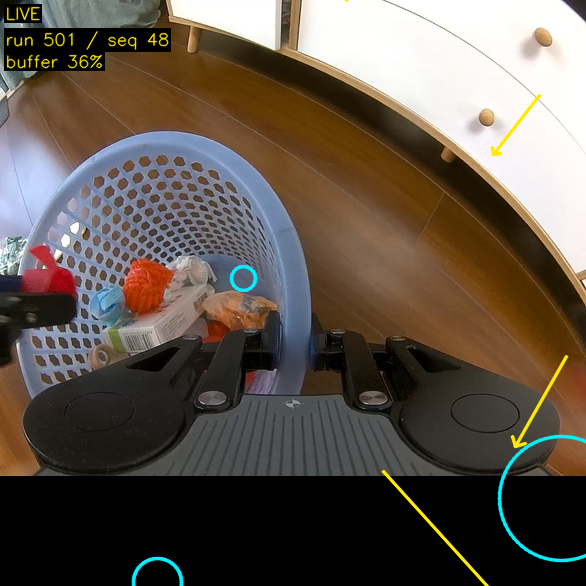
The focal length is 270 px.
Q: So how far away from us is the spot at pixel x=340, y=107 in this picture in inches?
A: 18.7
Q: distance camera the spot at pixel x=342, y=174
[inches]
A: 16.7
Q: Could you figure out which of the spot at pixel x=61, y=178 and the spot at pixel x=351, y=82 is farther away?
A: spot at pixel x=61, y=178
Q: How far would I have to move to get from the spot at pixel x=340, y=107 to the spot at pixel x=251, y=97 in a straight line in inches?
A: 7.1
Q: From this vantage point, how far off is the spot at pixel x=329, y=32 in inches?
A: 11.5
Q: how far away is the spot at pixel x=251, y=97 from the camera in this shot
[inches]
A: 18.9
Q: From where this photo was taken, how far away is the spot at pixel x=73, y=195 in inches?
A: 6.6
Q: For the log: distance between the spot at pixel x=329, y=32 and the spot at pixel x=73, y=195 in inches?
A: 15.1
